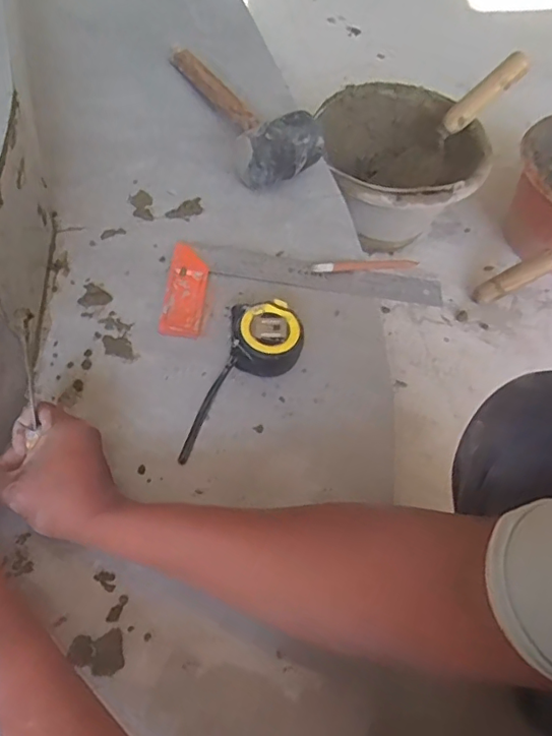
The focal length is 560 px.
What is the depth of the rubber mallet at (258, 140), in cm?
73.3
